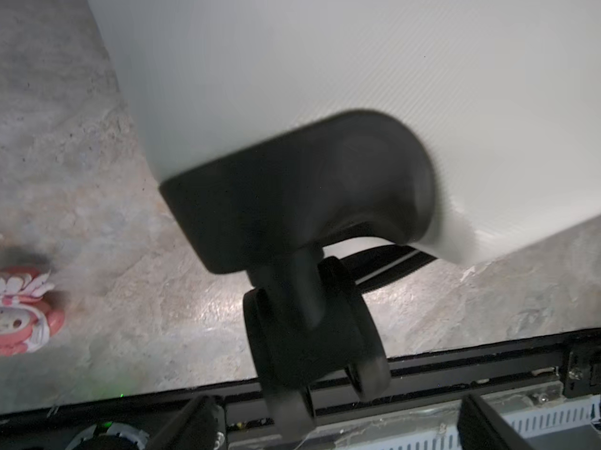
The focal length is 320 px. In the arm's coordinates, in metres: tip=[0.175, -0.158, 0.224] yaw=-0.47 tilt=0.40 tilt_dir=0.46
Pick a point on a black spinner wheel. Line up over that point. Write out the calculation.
Black spinner wheel: at (311, 351)
Going straight down, the gripper lands at: (331, 380)
Error right in the picture ≈ -0.006 m
Error up in the picture ≈ 0.009 m
Picture right, in the arm's axes = (cos(yaw), sin(yaw)) = (cos(-0.47), sin(-0.47)) = (0.892, -0.453)
Picture up, in the arm's axes = (-sin(yaw), cos(yaw)) = (0.453, 0.892)
Move = error right × picture right + error up × picture up = -0.006 × (0.892, -0.453) + 0.009 × (0.453, 0.892) = (-0.001, 0.011) m
Target = tip + move = (0.175, -0.158) + (-0.001, 0.011) = (0.174, -0.147) m
Distance to move = √((-0.001)² + 0.011²) = 0.011 m
Already lined up (within 0.02 m)? 0.011 < 0.02, so yes
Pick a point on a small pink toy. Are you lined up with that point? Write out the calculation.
Small pink toy: at (7, 321)
Going straight down, the gripper lands at: (331, 380)
Error right in the picture ≈ -0.196 m
Error up in the picture ≈ -0.036 m, ignoring height (the point only appears above the landing spot because of the viewpoint)
Picture right, in the arm's axes = (cos(yaw), sin(yaw)) = (cos(-0.47), sin(-0.47)) = (0.892, -0.453)
Picture up, in the arm's axes = (-sin(yaw), cos(yaw)) = (0.453, 0.892)
Move = error right × picture right + error up × picture up = -0.196 × (0.892, -0.453) + (-0.036) × (0.453, 0.892) = (-0.191, 0.057) m
Target = tip + move = (0.175, -0.158) + (-0.191, 0.057) = (-0.016, -0.101) m
Distance to move = √((-0.191)² + 0.057²) = 0.199 m
Lined up (within 0.02 m)? 0.199 ≥ 0.02, so no
